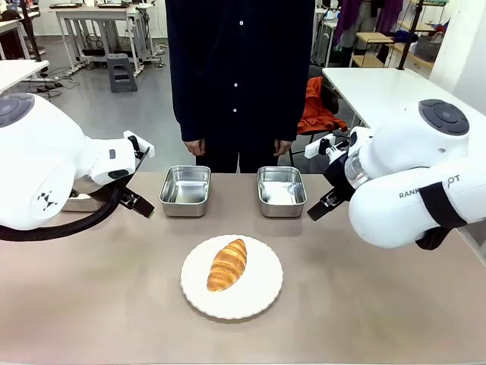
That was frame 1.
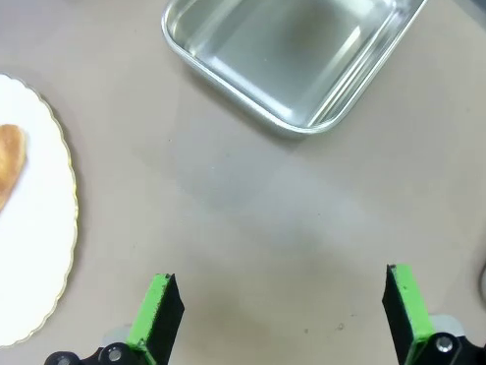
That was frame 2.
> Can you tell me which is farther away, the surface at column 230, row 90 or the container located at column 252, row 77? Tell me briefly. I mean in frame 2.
The container located at column 252, row 77.
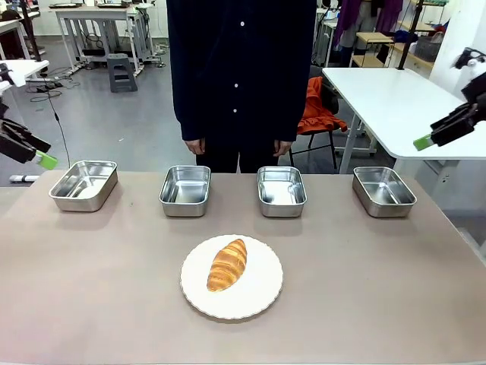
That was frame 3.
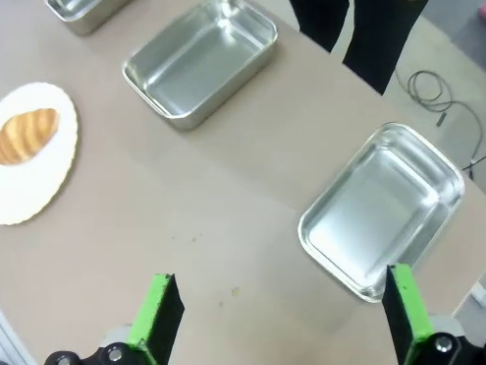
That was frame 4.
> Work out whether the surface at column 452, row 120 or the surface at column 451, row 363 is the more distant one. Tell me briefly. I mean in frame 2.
I think the surface at column 452, row 120.
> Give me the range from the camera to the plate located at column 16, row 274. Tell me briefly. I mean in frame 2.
It's about 222 mm away.
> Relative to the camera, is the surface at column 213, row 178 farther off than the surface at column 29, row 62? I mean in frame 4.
no
